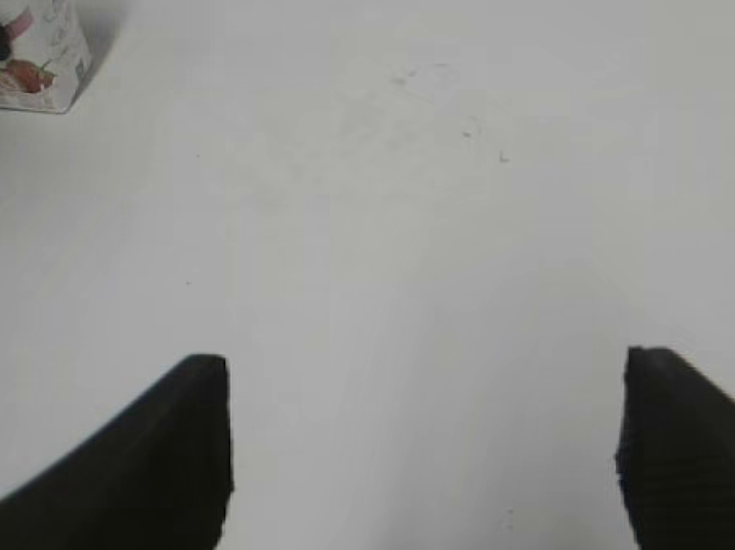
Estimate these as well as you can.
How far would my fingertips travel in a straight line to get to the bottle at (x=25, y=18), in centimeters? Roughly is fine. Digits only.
40
